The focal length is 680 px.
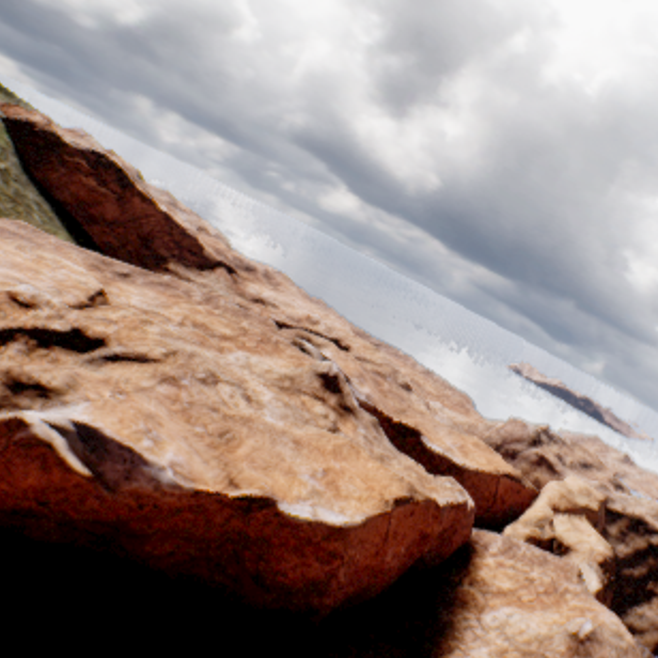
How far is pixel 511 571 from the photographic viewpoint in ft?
174

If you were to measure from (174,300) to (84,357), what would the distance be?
20.5 m

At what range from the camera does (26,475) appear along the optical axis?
29.6m

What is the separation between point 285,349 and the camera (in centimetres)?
6344

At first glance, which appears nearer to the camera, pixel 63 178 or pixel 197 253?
pixel 63 178

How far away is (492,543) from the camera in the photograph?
2214 inches

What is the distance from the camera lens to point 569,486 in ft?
235

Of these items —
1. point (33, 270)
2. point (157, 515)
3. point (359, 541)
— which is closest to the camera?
point (157, 515)

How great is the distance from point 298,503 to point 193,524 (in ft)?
16.4

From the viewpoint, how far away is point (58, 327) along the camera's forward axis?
40846mm

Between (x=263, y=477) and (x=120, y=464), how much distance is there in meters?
7.35

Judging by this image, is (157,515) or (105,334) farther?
(105,334)

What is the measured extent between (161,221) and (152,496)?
48625 millimetres

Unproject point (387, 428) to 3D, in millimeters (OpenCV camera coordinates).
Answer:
(6001, 9164, 66158)

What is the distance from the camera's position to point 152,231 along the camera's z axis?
250 ft

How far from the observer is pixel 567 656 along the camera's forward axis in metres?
43.2

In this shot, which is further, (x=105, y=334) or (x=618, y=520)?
(x=618, y=520)

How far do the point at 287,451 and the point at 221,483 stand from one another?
7.11m

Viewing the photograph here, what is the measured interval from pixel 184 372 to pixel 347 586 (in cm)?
1524

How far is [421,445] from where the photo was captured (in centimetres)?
6576

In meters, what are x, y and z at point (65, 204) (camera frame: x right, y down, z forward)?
(-24.93, -12.58, 71.37)

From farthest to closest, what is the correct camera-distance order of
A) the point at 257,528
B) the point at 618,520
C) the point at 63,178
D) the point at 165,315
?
the point at 618,520 → the point at 63,178 → the point at 165,315 → the point at 257,528

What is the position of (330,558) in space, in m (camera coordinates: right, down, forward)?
(0.42, 11.47, 36.90)
